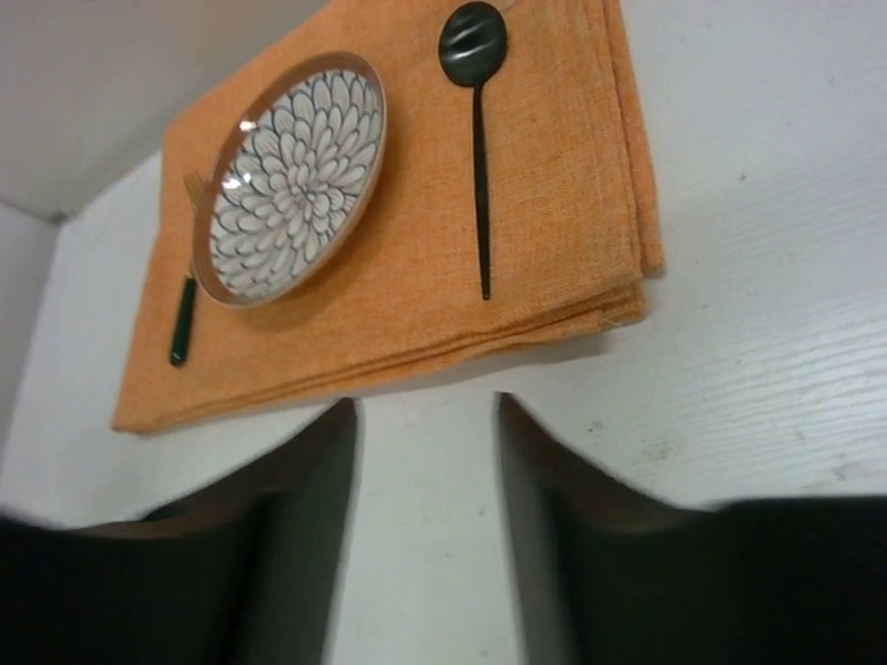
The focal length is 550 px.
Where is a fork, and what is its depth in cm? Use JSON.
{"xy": [191, 180], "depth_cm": 52.5}
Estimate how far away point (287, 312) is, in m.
0.399
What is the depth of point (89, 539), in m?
0.042
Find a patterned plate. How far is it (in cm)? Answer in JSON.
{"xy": [297, 172], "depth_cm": 43.5}
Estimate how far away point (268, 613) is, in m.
0.077
